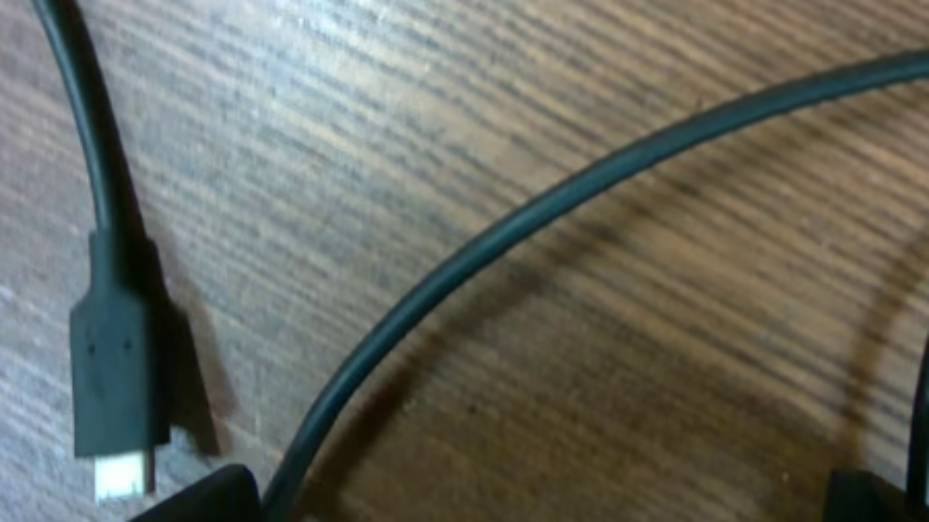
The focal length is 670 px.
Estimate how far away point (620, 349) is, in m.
0.100
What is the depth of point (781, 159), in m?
0.098
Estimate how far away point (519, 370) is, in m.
0.102
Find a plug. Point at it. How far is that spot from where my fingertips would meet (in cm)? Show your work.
Where the fingertips would meet: at (549, 502), depth ≈ 9.5 cm
Plug: at (124, 312), depth ≈ 9.9 cm
Ahead = object depth - fingertip depth = 9.9 - 9.5 = 0.4 cm
Right of the fingertips ≈ -6.3 cm
Down from the fingertips ≈ -2.6 cm
Distance = √(ahead² + right² + down²) = √(0.4² + (-6.3)² + (-2.6)²) = 6.8 cm
